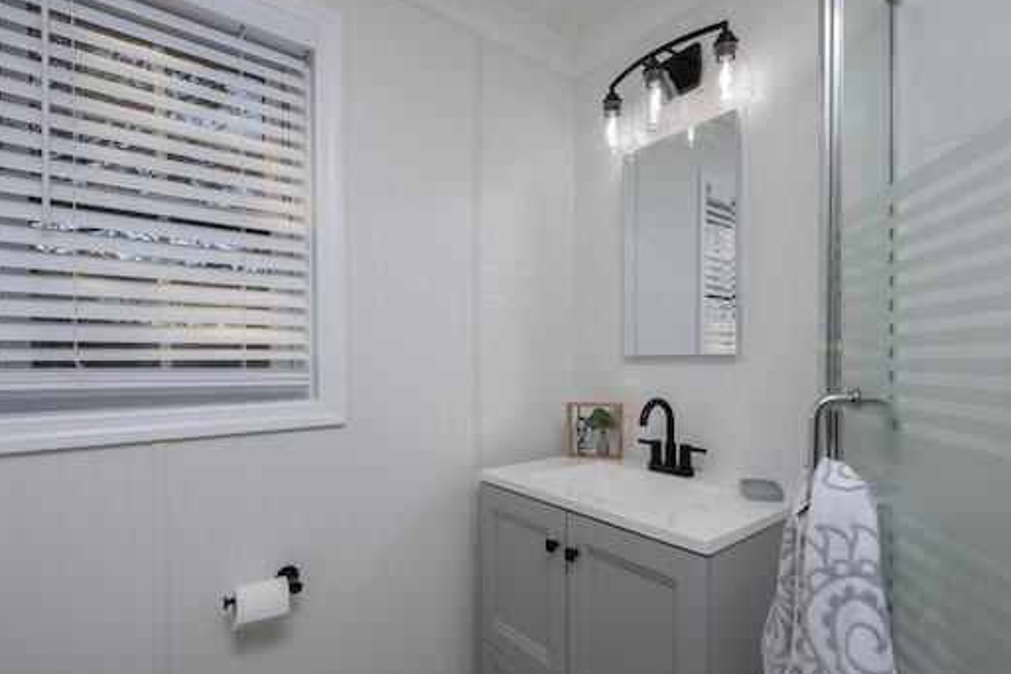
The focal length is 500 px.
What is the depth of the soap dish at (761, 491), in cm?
126.2
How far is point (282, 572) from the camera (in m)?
1.278
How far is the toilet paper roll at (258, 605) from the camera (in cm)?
118.9
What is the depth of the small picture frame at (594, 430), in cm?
177.6
